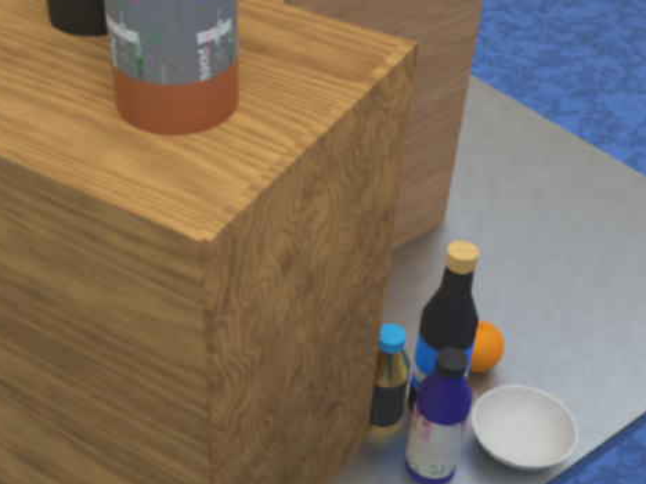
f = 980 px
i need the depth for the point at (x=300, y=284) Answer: about 743 mm
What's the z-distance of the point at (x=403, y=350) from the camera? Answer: about 1030 mm
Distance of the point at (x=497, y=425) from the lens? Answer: about 1107 mm
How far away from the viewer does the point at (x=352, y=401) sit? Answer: about 988 mm
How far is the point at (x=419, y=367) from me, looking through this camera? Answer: about 1069 mm
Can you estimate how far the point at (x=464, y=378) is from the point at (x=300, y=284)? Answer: about 288 mm
